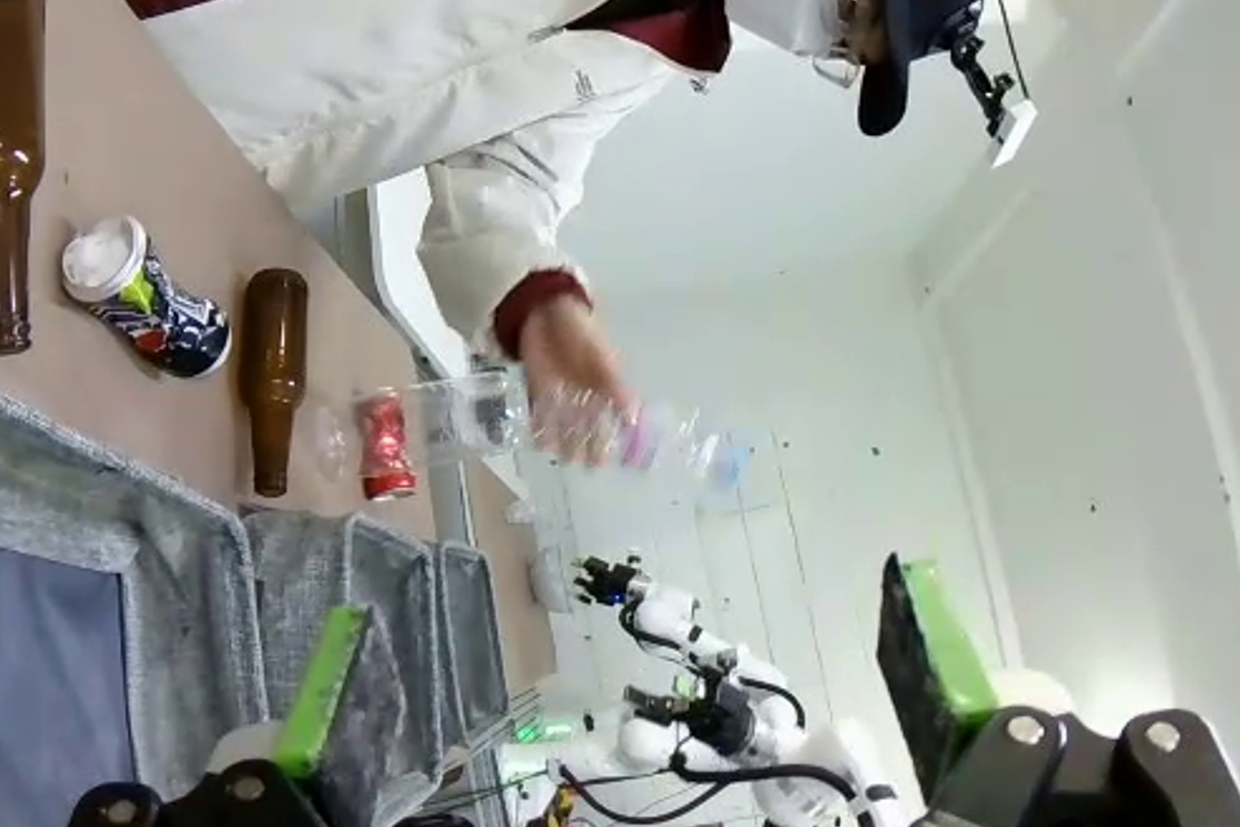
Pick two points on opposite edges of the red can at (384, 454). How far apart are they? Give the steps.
True size ~ 12.3 cm
Endpoints: (374, 395), (392, 499)
Size in the image = sqrt((392 - 374)**2 + (499 - 395)**2) = 106 px
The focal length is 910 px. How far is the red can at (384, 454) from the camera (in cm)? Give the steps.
Distance = focal length * true size / size in the image = 910 * 12.3 / 106 = 105.6 cm
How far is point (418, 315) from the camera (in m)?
1.504
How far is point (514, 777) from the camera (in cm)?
197.9
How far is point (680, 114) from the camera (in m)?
2.934
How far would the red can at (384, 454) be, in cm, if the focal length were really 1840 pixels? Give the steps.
Distance = focal length * true size / size in the image = 1840 * 12.3 / 106 = 213.5 cm
